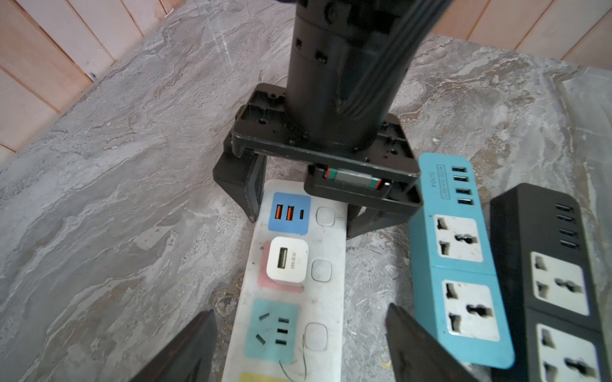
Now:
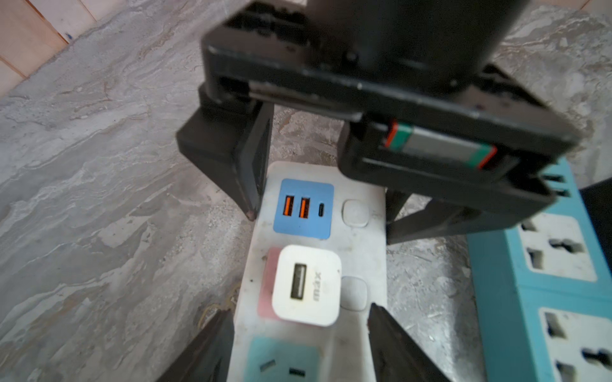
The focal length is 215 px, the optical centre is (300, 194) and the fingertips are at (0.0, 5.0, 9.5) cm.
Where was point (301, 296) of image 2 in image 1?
[283, 266]
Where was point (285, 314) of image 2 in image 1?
[274, 276]
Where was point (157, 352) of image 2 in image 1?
[184, 323]
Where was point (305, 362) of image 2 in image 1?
[289, 314]
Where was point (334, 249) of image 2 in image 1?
[308, 240]
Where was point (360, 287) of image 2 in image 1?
[327, 266]
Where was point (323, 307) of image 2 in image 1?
[296, 271]
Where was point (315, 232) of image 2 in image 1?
[297, 230]
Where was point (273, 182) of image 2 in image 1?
[268, 195]
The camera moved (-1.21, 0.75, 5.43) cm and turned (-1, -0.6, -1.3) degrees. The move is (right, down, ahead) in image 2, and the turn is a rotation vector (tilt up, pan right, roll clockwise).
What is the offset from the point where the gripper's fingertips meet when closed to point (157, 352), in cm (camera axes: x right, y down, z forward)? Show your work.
Match in image 1: (184, 323)
Lens distortion: small
Corrected for the turn = (184, 323) rotated by (1, 0.6, 1.3) degrees = (185, 315)
Shift in y = 315 - 352 = -37 px
Pixels from centre = 315 - 194 = 121 px
Depth = (focal length * move down - pixels from centre * move ahead) / shift = (215 * 0.75 - 121 * 5.43) / (-37) = (161.25 - 657.03) / (-37) = -495.78 / (-37) = 13.4 cm
Right of the camera ≈ -8.9 cm
Down from the camera ≈ 9.2 cm
From the fingertips = (right, down, depth) - fingertips = (-8.9, 9.2, 13.4) - (0.0, 5.0, 9.5) = (-8.9, 4.2, 3.9) cm
Between the fingers? no
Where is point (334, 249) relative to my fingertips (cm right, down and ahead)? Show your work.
Match in image 1: (308, 240)
Lens distortion: small
Corrected for the turn = (308, 240) rotated by (1, 0.6, 1.3) degrees = (309, 236)
Shift in x = 309 - 334 = -25 px
Pixels from centre = 309 - 300 = 9 px
Depth = (focal length * move right - pixels from centre * move ahead) / shift = (215 * (-1.21) - 9 * 5.43) / (-25) = (-260.15 - 48.87) / (-25) = -309.02 / (-25) = 12.4 cm
Right of the camera ≈ 2.0 cm
Down from the camera ≈ 3.0 cm
From the fingertips = (right, down, depth) - fingertips = (2.0, 3.0, 12.4) - (0.0, 5.0, 9.5) = (2.0, -2.0, 2.9) cm
Between the fingers? no
